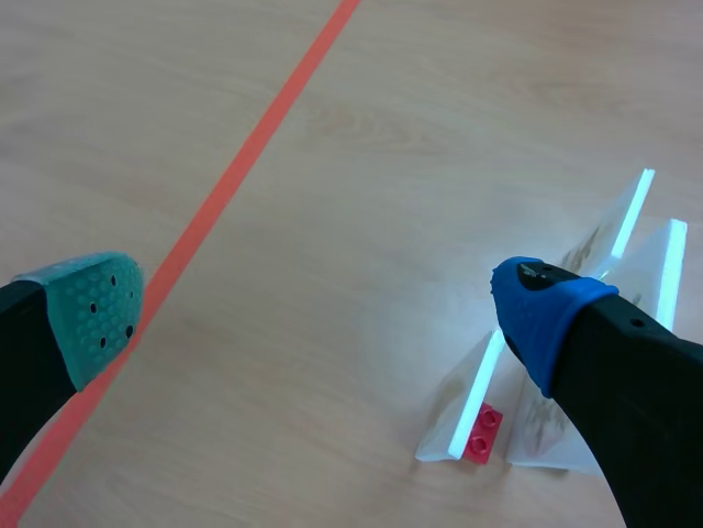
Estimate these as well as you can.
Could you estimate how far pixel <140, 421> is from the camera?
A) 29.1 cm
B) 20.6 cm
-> A) 29.1 cm
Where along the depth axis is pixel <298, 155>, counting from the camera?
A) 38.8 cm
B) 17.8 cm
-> A) 38.8 cm
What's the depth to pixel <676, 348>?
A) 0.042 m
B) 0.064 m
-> B) 0.064 m
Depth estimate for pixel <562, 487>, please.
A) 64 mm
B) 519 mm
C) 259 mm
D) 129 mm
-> C) 259 mm
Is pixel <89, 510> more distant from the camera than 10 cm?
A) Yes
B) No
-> A) Yes
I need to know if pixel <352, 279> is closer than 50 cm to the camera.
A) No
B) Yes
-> B) Yes
